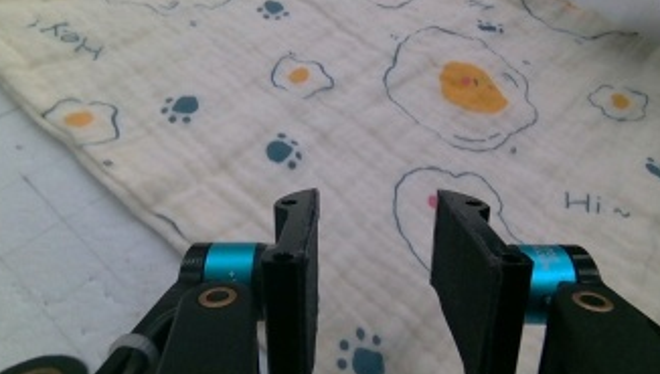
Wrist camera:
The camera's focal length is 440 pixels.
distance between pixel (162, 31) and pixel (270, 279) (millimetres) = 179
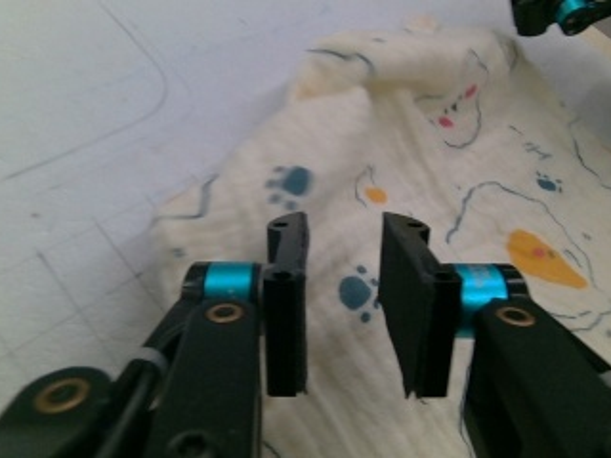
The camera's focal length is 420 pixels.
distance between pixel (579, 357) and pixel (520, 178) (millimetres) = 184
